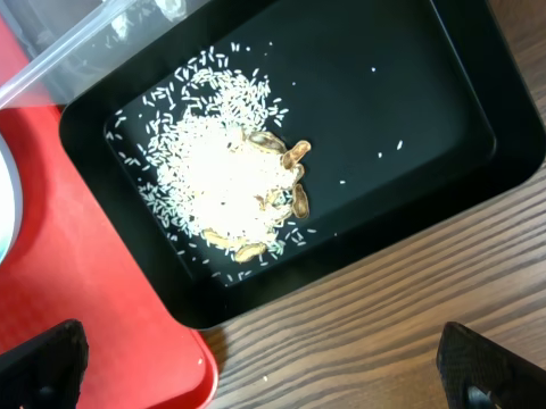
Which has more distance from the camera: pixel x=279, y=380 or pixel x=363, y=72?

pixel x=279, y=380

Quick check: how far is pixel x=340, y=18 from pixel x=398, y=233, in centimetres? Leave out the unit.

14.8

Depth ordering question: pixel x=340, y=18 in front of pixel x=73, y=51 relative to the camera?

Nope

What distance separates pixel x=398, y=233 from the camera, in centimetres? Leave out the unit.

24.6

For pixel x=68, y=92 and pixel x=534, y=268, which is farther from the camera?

pixel x=534, y=268

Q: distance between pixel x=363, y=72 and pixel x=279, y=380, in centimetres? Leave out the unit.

25.6

